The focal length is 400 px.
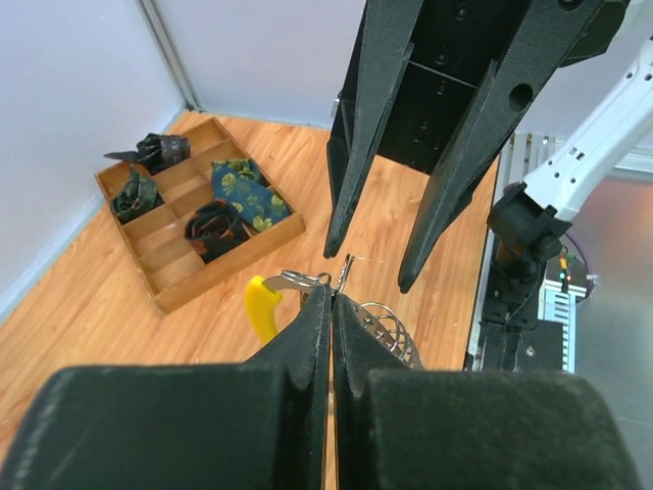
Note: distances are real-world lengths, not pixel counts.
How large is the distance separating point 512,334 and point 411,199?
0.916 feet

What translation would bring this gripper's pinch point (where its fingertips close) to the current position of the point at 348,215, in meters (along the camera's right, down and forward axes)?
(0.007, -0.031, 0.000)

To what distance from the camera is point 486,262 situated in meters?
0.607

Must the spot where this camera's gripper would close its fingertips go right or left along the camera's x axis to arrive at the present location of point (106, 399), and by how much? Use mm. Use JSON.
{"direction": "left", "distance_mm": 18}

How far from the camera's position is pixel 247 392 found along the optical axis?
0.108 feet

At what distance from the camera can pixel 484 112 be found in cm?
14.1

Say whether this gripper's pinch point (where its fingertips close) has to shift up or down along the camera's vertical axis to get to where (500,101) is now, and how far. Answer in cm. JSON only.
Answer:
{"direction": "up", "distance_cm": 7.1}

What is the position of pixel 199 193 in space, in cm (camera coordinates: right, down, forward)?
(-23.9, -9.9, 71.2)

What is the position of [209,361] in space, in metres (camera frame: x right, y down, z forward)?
(-0.174, 0.160, 0.562)

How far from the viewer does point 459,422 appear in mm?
31

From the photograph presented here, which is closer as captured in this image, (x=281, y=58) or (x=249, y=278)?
(x=249, y=278)

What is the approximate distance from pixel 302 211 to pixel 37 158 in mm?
458

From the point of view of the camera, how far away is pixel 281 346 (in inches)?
3.52

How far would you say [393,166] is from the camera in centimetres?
74.9

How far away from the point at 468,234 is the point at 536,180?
0.179 m

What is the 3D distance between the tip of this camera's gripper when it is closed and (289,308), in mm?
460

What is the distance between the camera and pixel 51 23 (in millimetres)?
645

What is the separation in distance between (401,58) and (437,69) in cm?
2.9

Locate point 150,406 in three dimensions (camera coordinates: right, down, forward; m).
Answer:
(-0.015, 0.013, 0.032)

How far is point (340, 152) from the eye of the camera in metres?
0.187

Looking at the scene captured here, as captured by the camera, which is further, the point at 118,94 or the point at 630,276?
the point at 118,94

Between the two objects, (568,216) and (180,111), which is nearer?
(568,216)

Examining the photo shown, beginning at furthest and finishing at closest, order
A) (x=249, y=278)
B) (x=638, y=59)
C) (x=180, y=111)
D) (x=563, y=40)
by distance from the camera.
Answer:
(x=180, y=111), (x=249, y=278), (x=638, y=59), (x=563, y=40)

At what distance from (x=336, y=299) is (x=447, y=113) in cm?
10.3

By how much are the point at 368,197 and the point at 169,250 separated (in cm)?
35.0

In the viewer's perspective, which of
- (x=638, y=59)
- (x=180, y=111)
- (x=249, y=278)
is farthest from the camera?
(x=180, y=111)

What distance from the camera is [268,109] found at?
3.008ft
